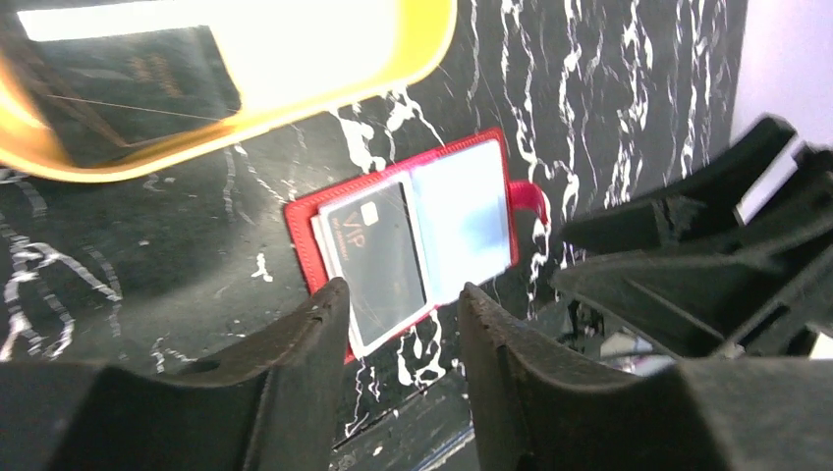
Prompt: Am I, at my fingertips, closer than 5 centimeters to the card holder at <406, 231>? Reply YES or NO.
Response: NO

